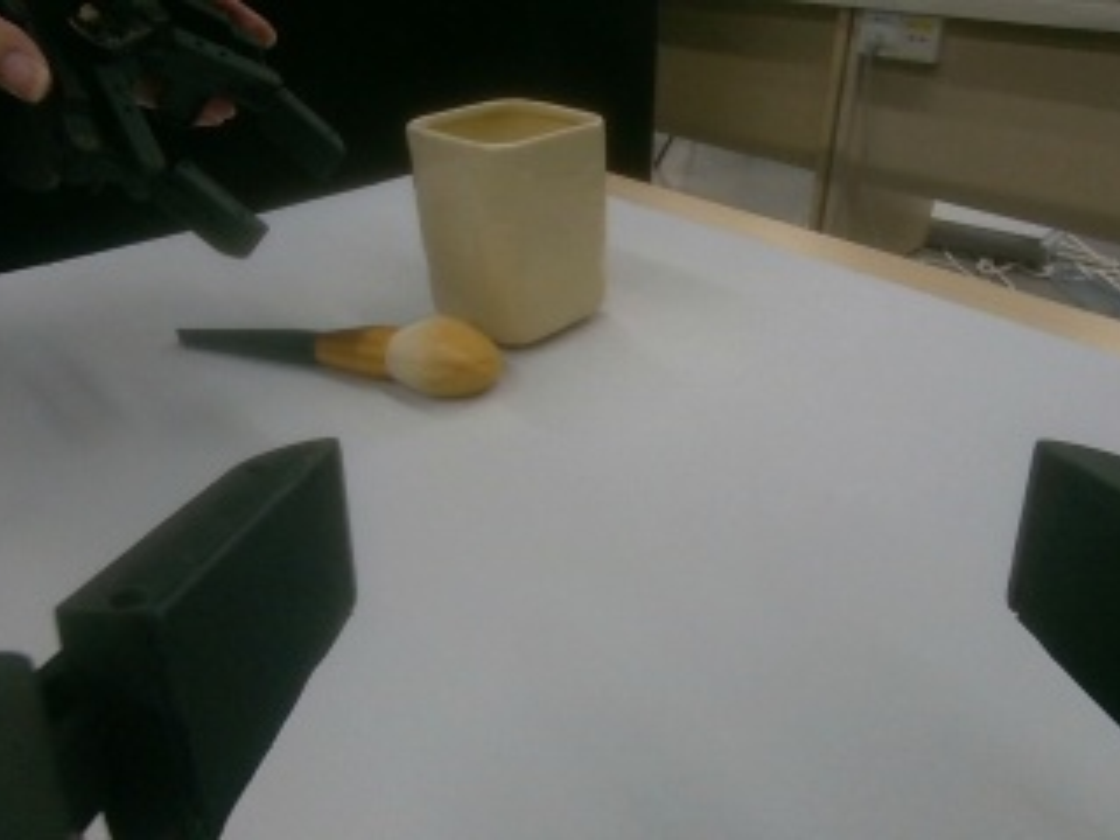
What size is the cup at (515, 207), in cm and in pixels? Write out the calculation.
Real size ≈ 14.1 cm
Opposite edges: (501, 99), (534, 342)
Apparent size = √((534 − 501)² + (342 − 99)²) = 245 px
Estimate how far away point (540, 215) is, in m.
0.37
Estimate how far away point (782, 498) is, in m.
0.31
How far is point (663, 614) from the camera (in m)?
0.26
